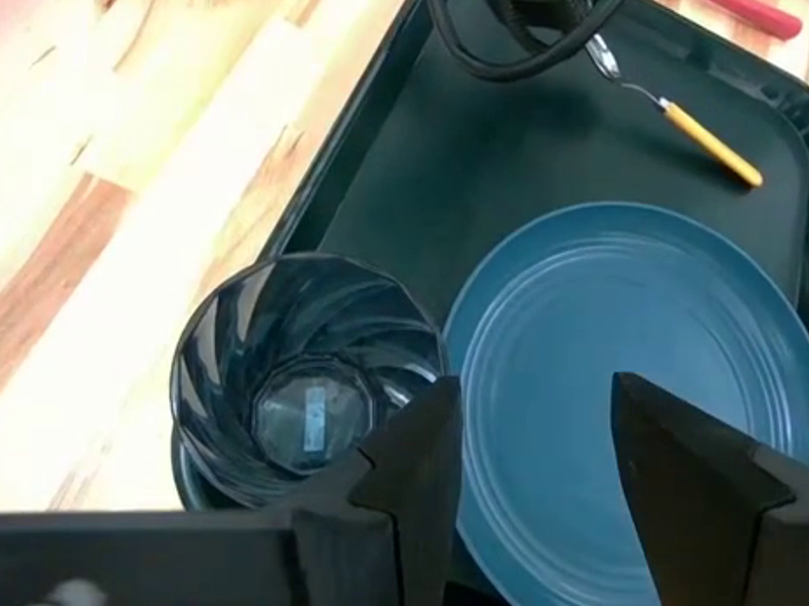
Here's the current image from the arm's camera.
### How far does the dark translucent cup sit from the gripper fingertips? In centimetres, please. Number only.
19

